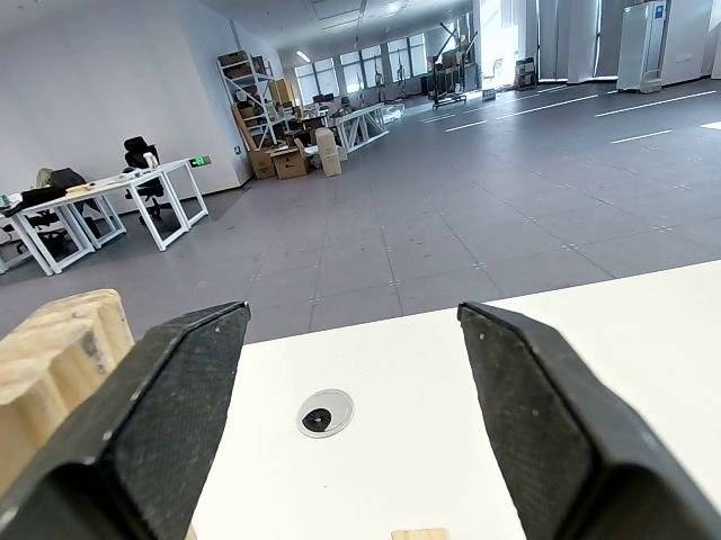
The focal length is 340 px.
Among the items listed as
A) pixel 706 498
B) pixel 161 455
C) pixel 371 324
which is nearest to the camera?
pixel 706 498

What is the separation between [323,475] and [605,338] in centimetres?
30.5

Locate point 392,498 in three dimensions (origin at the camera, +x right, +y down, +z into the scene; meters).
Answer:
(0.028, 0.157, 0.260)

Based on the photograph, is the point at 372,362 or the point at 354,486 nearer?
the point at 354,486

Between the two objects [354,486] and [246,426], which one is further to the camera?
[246,426]

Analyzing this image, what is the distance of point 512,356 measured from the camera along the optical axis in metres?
0.072

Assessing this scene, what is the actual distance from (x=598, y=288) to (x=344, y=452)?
353 millimetres

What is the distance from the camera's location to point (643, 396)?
0.939ft

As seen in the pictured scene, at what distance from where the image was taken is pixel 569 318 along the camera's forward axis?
380 millimetres

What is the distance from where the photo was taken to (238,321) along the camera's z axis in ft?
0.316

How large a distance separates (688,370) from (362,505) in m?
0.303

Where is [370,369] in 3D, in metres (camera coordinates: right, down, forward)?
(0.016, 0.086, 0.380)

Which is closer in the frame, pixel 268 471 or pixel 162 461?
pixel 162 461

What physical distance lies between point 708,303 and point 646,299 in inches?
2.09

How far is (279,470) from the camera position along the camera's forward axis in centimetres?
29.9

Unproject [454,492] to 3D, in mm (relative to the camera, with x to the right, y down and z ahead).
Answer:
(73, 148, 254)

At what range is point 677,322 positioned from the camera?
344 millimetres

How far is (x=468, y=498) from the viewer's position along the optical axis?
0.248 meters

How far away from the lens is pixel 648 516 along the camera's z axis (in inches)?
1.78

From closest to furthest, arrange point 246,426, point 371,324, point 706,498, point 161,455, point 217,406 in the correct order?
point 706,498 < point 161,455 < point 217,406 < point 246,426 < point 371,324

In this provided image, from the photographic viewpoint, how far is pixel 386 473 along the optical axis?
0.278m

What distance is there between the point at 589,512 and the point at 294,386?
1.161 ft
